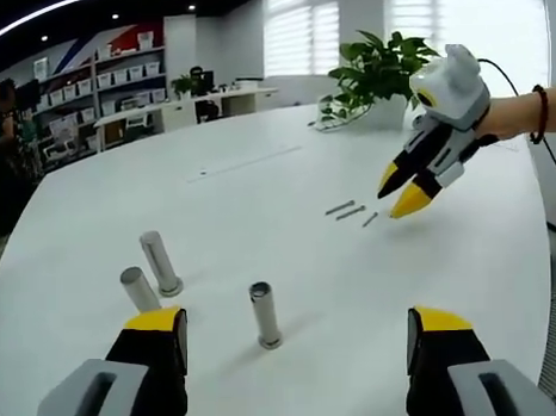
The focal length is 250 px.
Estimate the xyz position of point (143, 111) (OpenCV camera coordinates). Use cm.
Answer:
(-175.1, -122.6, 274.4)

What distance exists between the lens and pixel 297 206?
0.360 meters

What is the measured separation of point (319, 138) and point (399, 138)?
0.831 feet

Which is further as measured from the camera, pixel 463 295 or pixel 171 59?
pixel 171 59

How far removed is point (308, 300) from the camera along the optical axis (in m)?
0.213

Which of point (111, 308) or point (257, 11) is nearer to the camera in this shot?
point (111, 308)

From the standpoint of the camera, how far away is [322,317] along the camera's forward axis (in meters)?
0.195

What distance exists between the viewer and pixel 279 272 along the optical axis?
24.7 centimetres

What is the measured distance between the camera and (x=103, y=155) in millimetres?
752

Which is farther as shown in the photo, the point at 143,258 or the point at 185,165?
the point at 185,165

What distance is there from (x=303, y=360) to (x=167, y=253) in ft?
0.659

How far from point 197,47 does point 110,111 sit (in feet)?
7.651

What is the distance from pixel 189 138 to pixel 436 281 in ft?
2.637

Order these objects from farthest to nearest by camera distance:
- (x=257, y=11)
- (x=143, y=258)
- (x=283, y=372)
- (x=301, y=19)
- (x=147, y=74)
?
(x=147, y=74)
(x=257, y=11)
(x=301, y=19)
(x=143, y=258)
(x=283, y=372)

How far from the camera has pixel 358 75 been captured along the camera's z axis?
0.710m

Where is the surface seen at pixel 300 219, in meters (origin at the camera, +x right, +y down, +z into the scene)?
(0.029, 0.016, 0.328)

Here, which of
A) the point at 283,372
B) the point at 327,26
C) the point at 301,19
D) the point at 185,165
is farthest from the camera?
the point at 301,19

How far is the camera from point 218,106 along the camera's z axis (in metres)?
3.939

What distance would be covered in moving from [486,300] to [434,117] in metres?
0.215

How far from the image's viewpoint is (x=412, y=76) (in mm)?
214

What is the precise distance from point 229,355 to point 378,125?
0.875m

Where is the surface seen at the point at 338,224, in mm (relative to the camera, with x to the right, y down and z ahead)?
(77, 22, 315)

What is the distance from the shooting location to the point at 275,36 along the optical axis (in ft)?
11.501
